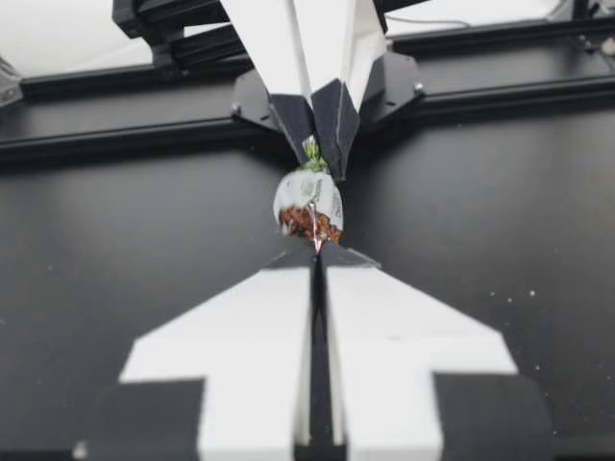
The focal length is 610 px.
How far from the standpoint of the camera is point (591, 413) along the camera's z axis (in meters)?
0.342

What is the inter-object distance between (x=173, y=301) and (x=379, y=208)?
0.599 ft

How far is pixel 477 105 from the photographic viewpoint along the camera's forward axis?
2.057 feet

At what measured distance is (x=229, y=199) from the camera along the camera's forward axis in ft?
1.811

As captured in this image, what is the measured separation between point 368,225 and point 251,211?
10.6 centimetres

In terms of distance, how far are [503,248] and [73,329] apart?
1.052ft

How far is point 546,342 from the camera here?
15.14 inches

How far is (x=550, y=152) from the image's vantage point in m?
0.551

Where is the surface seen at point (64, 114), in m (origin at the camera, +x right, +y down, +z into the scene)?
(-0.314, -0.135, 0.735)

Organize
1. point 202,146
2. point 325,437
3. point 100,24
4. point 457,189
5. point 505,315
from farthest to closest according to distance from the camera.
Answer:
point 100,24 → point 202,146 → point 457,189 → point 505,315 → point 325,437

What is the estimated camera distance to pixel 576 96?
62.0cm

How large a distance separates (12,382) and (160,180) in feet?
0.791

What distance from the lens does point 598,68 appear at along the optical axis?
666mm

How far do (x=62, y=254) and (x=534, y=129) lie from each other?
0.442m

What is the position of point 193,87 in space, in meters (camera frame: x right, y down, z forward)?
(-0.163, -0.171, 0.750)

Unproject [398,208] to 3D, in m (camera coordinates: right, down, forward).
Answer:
(0.060, -0.015, 0.511)

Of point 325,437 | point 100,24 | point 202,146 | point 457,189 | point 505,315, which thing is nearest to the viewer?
point 325,437

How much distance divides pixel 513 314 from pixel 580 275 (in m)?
0.062

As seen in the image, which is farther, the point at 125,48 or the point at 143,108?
the point at 125,48

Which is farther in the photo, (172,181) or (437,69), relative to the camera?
(437,69)

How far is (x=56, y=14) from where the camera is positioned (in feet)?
2.646

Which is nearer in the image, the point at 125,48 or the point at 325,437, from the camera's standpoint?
the point at 325,437

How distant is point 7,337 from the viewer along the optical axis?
0.445 metres
